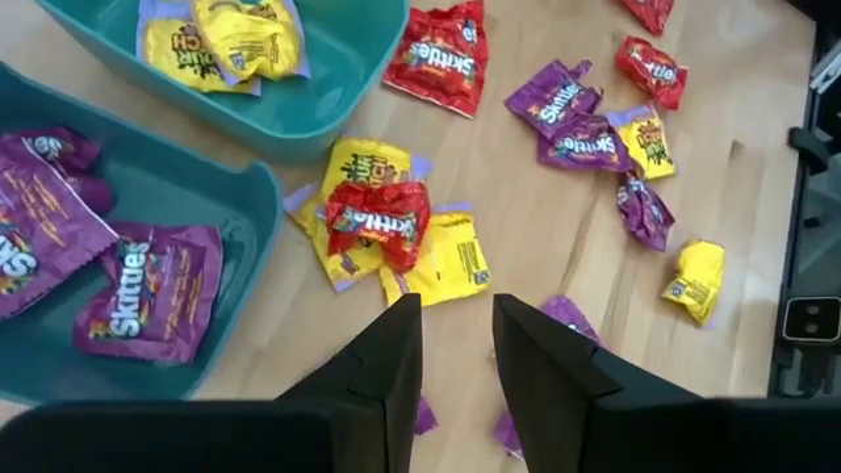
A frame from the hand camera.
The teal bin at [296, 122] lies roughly 25.6 cm from the fingertips.
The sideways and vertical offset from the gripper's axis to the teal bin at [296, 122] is 10.6 cm to the left and 3.0 cm up.
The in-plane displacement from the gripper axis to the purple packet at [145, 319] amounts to 17.8 cm to the left and 7.6 cm down.
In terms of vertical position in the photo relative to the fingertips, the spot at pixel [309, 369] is further down.
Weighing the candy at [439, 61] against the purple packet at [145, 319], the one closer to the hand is the purple packet.
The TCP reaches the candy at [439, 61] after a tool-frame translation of 0.1 cm to the right, 7.5 cm up and 27.9 cm forward.
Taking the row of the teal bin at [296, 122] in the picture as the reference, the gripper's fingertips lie below it.
